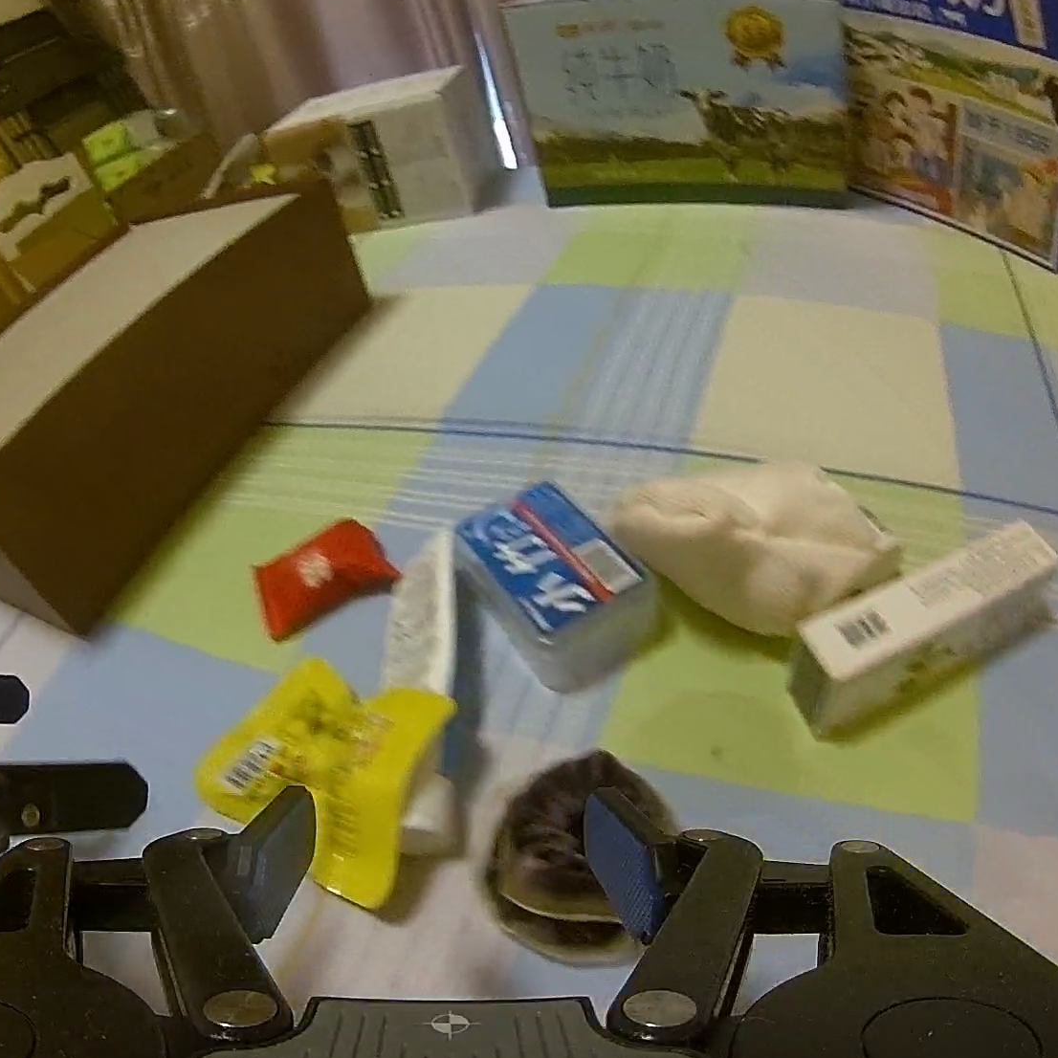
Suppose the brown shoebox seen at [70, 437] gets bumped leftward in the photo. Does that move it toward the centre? no
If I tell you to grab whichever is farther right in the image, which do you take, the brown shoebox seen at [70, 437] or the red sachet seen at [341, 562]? the red sachet
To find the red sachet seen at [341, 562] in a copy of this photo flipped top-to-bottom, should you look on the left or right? left
